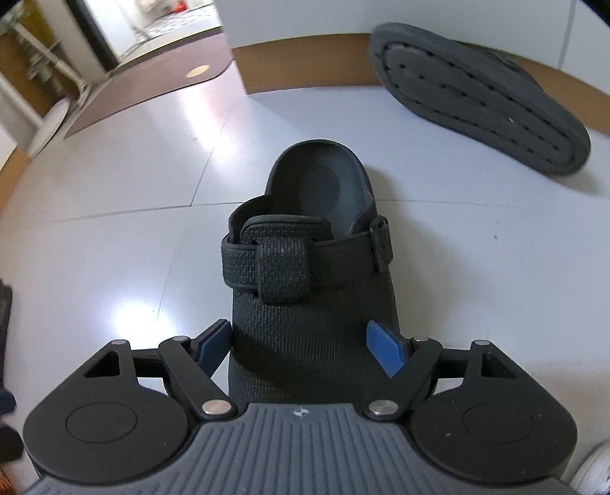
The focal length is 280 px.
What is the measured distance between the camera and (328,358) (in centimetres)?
13.2

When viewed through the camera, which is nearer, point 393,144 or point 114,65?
point 393,144

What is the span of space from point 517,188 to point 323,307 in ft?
0.888

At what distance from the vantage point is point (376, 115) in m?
0.319

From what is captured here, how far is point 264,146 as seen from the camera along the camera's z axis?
325mm

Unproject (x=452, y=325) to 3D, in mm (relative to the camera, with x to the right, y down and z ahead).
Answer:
(119, 54, 198)

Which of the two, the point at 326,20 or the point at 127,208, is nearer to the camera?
the point at 326,20

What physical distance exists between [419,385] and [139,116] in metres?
0.627

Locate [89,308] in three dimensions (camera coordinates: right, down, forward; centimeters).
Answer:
(-26.0, 6.3, 27.0)

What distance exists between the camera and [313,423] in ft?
0.175

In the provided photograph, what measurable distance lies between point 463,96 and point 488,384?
0.303 metres

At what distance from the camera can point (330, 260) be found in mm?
136

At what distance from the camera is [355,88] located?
354 mm

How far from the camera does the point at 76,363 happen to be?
240mm

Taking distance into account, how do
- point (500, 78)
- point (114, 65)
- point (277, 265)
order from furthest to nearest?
point (114, 65)
point (500, 78)
point (277, 265)

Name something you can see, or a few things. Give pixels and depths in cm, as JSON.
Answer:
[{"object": "overturned clog", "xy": [476, 95], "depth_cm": 22.4}, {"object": "baseboard", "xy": [305, 78], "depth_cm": 35.5}, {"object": "black clog", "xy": [309, 274], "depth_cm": 13.0}]

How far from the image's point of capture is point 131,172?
0.367 meters

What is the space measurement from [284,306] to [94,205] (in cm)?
40.6
